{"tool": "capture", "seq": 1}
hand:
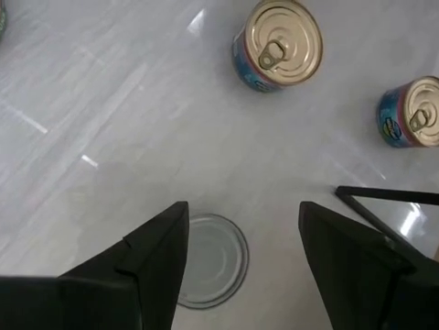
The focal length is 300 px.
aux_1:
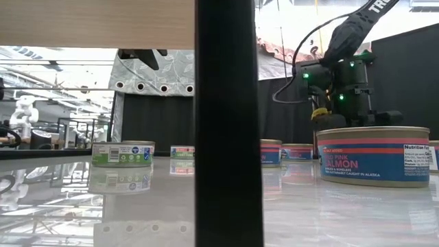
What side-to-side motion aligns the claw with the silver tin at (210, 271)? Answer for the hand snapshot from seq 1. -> left 1.6 centimetres
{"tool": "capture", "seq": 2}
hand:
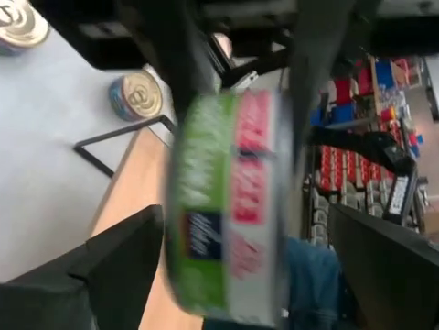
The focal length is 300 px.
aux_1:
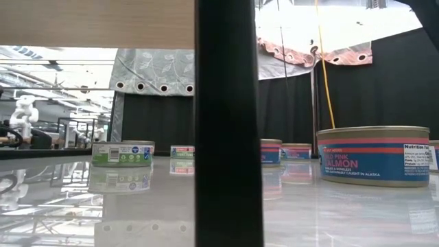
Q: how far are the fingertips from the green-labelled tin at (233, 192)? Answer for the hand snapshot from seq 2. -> 3.1 centimetres
